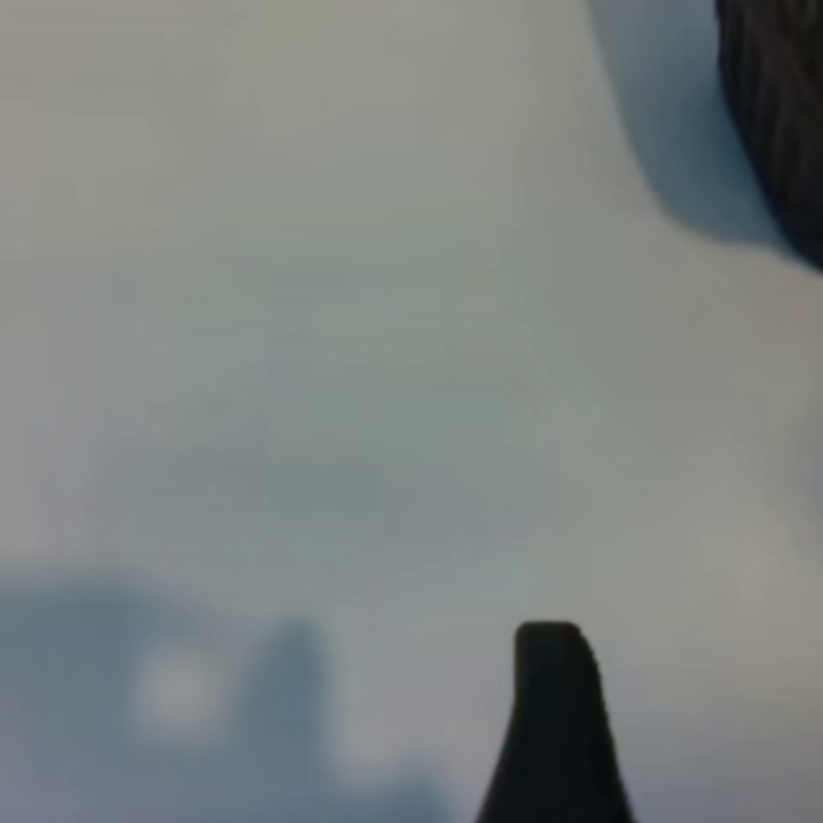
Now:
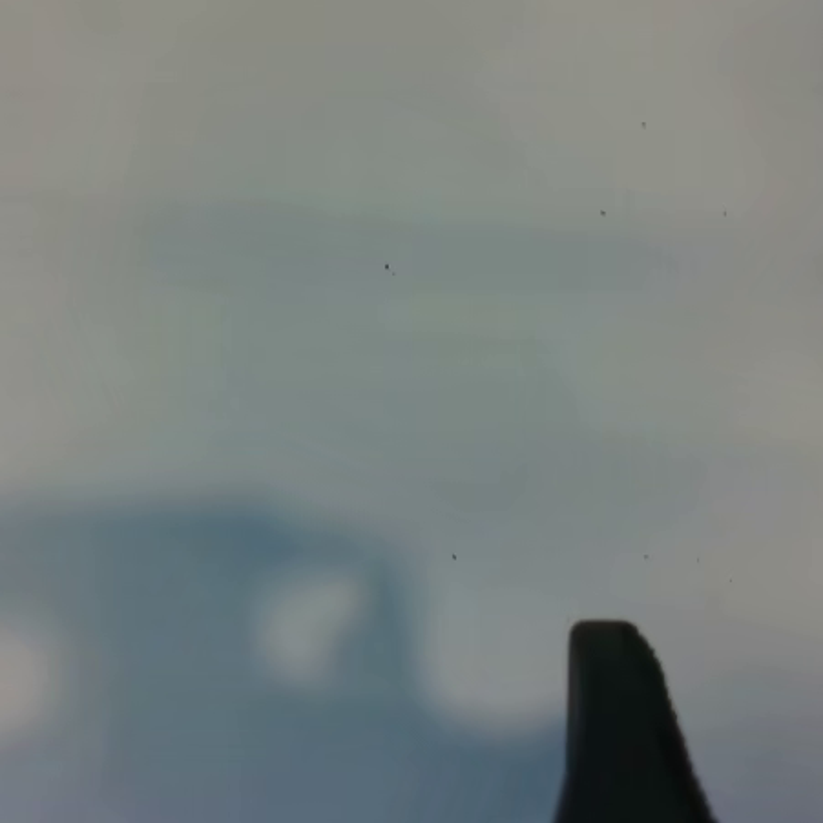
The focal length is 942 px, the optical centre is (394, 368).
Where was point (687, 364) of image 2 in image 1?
[505, 431]
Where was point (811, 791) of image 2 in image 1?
[651, 776]
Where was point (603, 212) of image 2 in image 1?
[416, 309]
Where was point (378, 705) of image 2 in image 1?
[290, 786]
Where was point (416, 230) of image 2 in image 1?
[258, 354]
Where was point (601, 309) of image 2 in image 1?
[427, 396]
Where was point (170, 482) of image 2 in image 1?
[74, 628]
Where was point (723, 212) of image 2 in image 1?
[516, 291]
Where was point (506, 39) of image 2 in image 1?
[309, 163]
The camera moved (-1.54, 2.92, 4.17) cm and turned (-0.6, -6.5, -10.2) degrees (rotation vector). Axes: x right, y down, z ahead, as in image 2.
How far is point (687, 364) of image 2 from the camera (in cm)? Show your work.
In image 1: (505, 431)
Lens distortion: small
With the camera's turn undone = (505, 431) rotated by (0.6, 6.5, 10.2) degrees = (602, 451)
Parallax in y = 451 − 364 = 87 px
Pixels from centre = 451 − 368 = 83 px
Depth = (focal length × move down − pixels from centre × move ahead) ÷ parallax = (942 × 2.92 − 83 × 4.17) ÷ 87 = (2750.64 − 346.11) ÷ 87 = 2404.53 ÷ 87 = 27.6 cm
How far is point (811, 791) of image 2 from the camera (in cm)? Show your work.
In image 1: (651, 776)
Lens distortion: small
With the camera's turn undone = (651, 776) rotated by (0.6, 6.5, 10.2) degrees = (689, 828)
Parallax in x = 689 − 811 = -122 px
Pixels from centre = 689 − 394 = 295 px
Depth = (focal length × move right − pixels from centre × move ahead) ÷ parallax = (942 × (-1.54) − 295 × 4.17) ÷ (-122) = (-1450.68 − 1230.15) ÷ (-122) = -2680.83 ÷ (-122) = 22.0 cm
